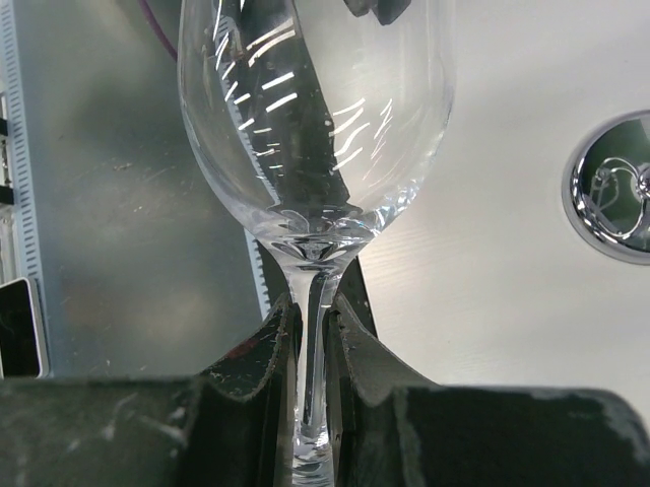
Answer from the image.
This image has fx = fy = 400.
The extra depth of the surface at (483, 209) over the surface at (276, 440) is fourteen inches.
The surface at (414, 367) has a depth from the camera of seventeen inches.
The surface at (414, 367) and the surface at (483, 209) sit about seven inches from each other.
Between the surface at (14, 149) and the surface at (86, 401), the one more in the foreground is the surface at (86, 401).
